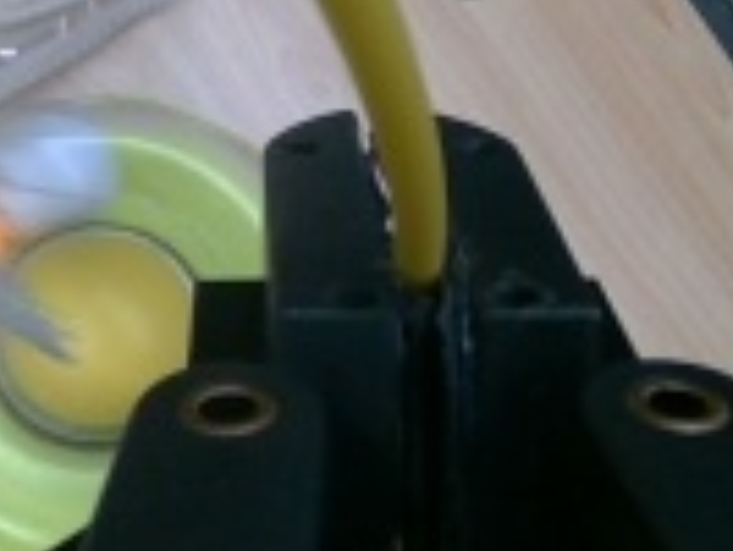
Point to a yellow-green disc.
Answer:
(30,377)

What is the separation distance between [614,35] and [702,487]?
50.7 centimetres

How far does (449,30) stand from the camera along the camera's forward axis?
0.514 metres

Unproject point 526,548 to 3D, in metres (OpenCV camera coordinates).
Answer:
(0.010, 0.018, 0.083)

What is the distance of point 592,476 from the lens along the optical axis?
7.2 cm

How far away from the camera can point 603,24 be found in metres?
0.547

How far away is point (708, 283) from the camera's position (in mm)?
561

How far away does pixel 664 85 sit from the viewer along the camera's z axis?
1.832 feet

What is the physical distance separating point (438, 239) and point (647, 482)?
0.026 metres

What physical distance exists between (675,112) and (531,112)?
77 mm

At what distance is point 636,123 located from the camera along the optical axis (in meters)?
0.551

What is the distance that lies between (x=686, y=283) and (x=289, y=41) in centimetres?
21.3

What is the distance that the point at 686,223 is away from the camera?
1.831 feet

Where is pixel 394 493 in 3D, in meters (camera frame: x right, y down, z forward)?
(0.002, 0.014, 0.083)

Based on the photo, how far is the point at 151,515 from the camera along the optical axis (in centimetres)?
6.3
